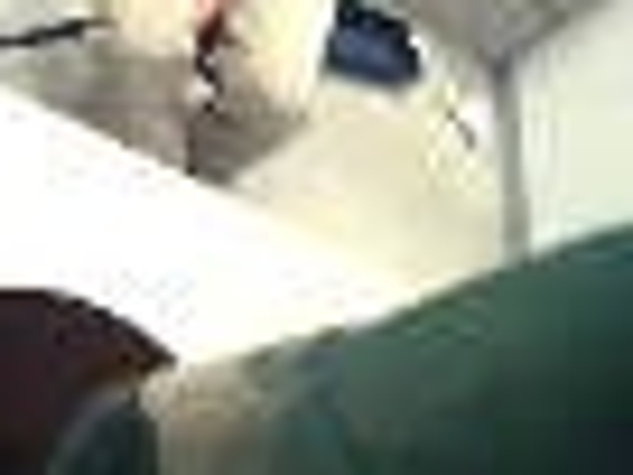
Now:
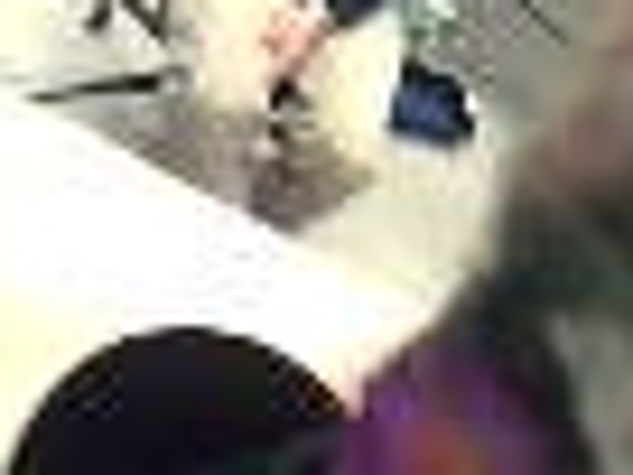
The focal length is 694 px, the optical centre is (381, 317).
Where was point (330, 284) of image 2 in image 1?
[247, 229]
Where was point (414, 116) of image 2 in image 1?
[354, 56]
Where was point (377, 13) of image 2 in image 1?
out of view
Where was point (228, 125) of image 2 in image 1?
[152, 71]
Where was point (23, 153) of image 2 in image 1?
out of view
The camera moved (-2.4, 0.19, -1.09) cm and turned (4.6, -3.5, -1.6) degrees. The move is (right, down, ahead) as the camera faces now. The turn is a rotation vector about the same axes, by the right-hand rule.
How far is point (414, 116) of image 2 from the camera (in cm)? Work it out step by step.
In image 1: (354, 56)
Lens distortion: too large to triangulate
Estimated depth: about 199.4 cm
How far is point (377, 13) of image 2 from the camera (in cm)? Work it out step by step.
In image 1: out of view, so can't triangulate
Estimated depth: about 107.2 cm
